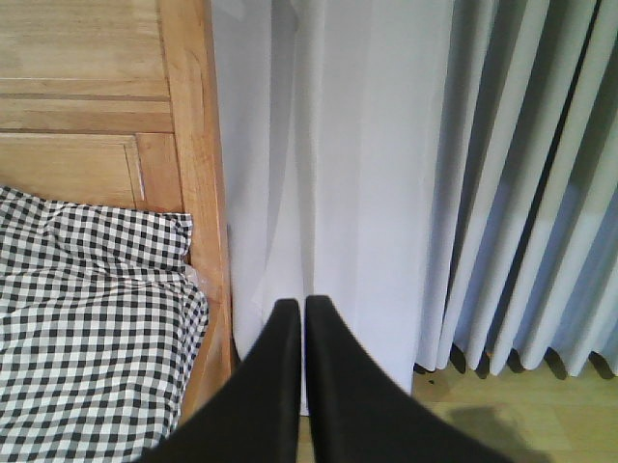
line length the surface at 325,55 to the surface at 109,271: 49.1 centimetres.
range the surface at 442,304 to the surface at 73,401: 83.4 centimetres.
extra camera distance the surface at 442,304 compared to the surface at 446,78: 26.3 centimetres.
the surface at 453,96 minus the surface at 73,401 depth: 34.0 centimetres.
the surface at 109,271 camera range: 77.2 centimetres.
